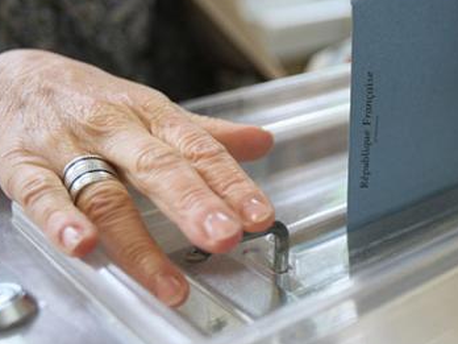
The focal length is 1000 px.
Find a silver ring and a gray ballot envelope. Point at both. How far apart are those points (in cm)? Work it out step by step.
Silver ring: at (86, 173), depth ≈ 44.6 cm
Gray ballot envelope: at (416, 96), depth ≈ 46.6 cm
Gap across the image ≈ 15.3 cm
Depth gap = 46.6 - 44.6 = 2.0 cm
Straight-line distance = √(gap across the image² + depth gap²) = √(15.3² + 2.0²) = 15.4 cm
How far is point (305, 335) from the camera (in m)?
0.369
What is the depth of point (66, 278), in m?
0.407
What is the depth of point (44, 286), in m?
0.405
